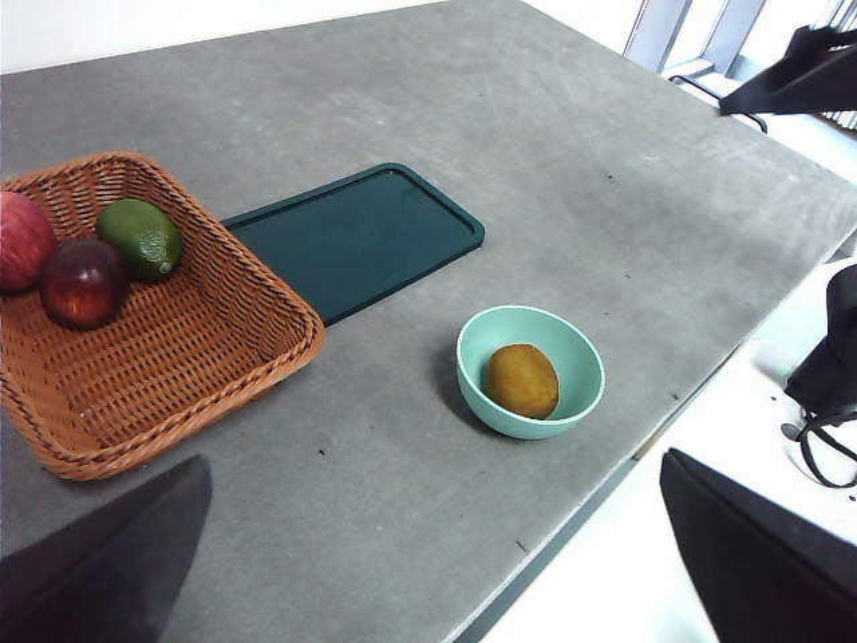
1. Camera distance of the dark red fruit @ <85, 281>? Measure in millimetres. Leave out the unit.
442
2. open gripper how much for the green fruit @ <141, 237>? Measure in millimetres. Leave out the unit.
47
3. Please compare the green fruit @ <141, 237> and the dark green plate @ <351, 237> and say which is nearer to the camera.
green fruit
4. Work out how long the green fruit @ <141, 237> is. Measure in millimetres. Leave out the unit.
73
